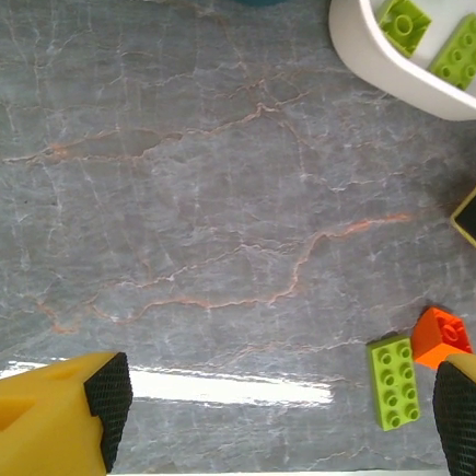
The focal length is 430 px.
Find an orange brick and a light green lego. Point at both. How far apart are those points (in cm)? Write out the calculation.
Orange brick: at (439, 336), depth ~ 30.1 cm
Light green lego: at (390, 358), depth ~ 30.6 cm
Offset across the image ~ 3.7 cm
Depth offset = 30.6 - 30.1 = 0.5 cm
Total distance = sqrt(offset across the image**2 + depth offset**2) = sqrt(3.7**2 + 0.5**2) = 3.7 cm
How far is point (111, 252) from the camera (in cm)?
25.3
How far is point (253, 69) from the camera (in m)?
0.276
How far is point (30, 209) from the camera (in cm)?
23.8
